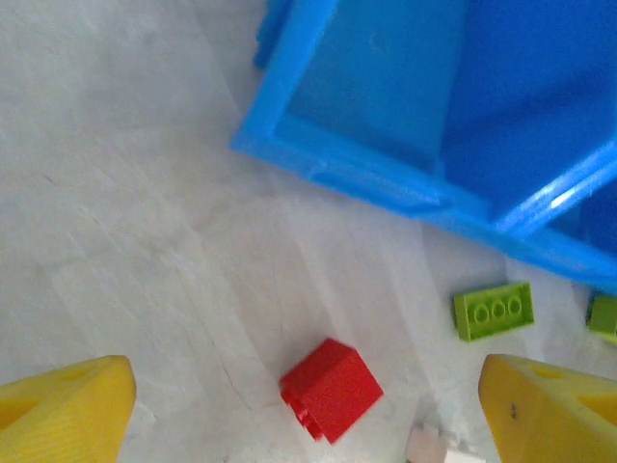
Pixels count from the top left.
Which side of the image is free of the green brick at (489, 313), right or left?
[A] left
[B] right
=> A
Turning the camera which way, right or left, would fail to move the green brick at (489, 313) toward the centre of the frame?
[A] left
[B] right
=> A
